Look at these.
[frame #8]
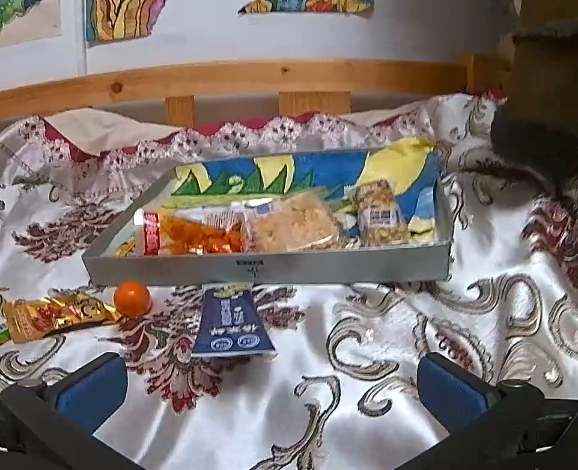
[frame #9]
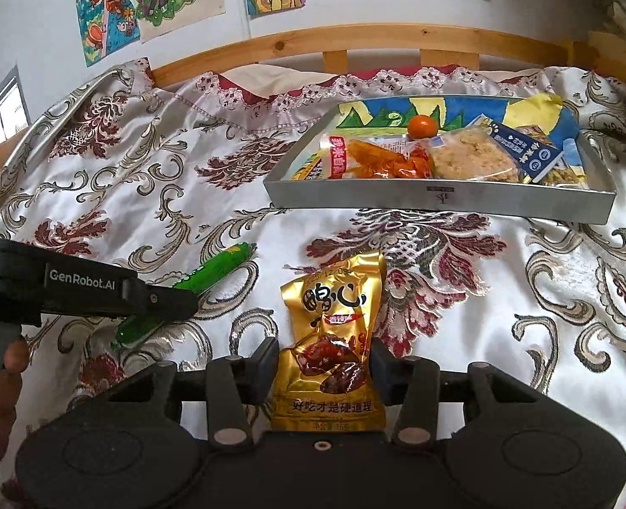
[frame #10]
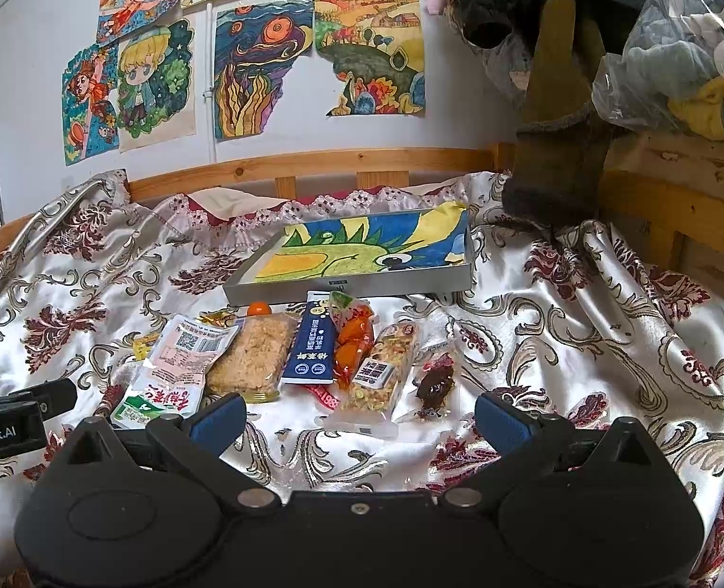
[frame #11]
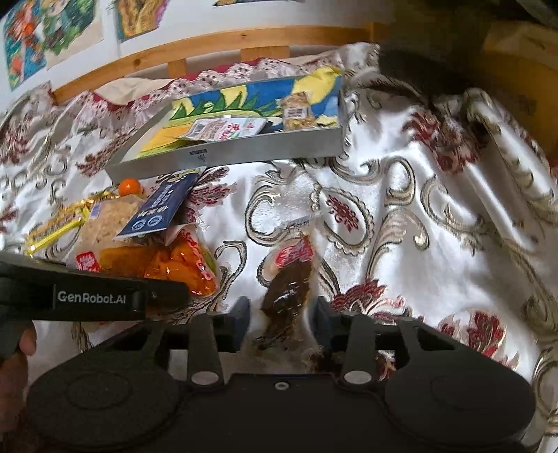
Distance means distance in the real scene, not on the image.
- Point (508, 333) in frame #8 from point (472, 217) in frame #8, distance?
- About 0.167 m.
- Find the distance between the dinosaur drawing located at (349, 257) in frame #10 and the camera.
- About 0.581 m.
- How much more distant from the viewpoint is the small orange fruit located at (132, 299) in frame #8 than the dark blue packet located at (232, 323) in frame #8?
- About 0.099 m.
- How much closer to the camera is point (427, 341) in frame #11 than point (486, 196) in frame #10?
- 0.510 m.
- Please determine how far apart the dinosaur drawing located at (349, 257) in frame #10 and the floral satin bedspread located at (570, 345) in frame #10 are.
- About 0.372 m.
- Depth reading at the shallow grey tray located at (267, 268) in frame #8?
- About 0.377 m.
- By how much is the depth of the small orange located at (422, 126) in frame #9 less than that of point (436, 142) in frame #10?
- 0.495 m.
